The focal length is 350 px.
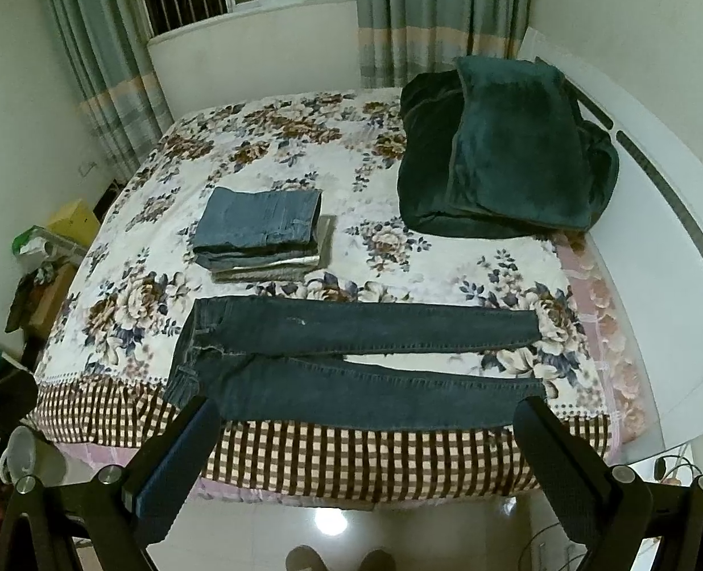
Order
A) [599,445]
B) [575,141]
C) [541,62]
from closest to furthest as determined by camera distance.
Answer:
[599,445]
[575,141]
[541,62]

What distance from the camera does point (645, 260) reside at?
54.5cm

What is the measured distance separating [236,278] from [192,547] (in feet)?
2.367

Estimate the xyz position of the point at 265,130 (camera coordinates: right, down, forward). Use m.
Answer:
(-0.288, -0.517, 1.068)

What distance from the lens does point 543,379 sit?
0.529 m

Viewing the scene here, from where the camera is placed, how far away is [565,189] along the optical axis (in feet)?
1.958

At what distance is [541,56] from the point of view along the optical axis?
902mm

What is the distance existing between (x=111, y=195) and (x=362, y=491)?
1982 millimetres

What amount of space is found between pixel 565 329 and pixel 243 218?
65.5 cm

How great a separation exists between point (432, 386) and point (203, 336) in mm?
418

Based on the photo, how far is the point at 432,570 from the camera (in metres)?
0.614

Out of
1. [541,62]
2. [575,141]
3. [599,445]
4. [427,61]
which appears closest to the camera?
[599,445]

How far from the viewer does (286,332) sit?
612 millimetres

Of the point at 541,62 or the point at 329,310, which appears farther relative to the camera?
the point at 541,62

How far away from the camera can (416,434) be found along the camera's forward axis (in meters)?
0.496

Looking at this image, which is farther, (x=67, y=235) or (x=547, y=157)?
(x=67, y=235)

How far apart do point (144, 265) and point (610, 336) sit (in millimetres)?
1069

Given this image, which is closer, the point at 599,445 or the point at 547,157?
the point at 599,445

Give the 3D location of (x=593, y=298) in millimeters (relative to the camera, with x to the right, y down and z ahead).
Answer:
(522, 25, 629)

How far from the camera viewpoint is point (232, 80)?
132.0cm

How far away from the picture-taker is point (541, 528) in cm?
63.6

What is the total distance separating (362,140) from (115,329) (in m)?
0.825

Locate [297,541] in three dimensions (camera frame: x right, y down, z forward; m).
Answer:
(-0.139, 0.618, 0.678)
